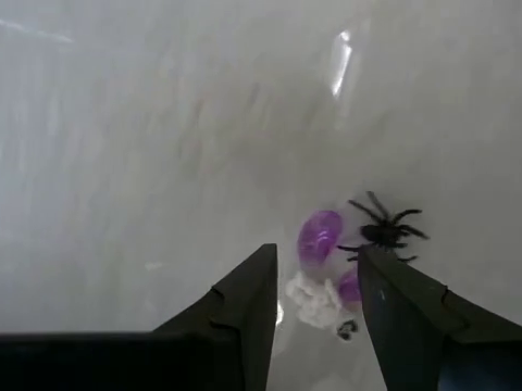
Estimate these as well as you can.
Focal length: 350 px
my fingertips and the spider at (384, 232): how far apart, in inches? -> approx. 1.7 in
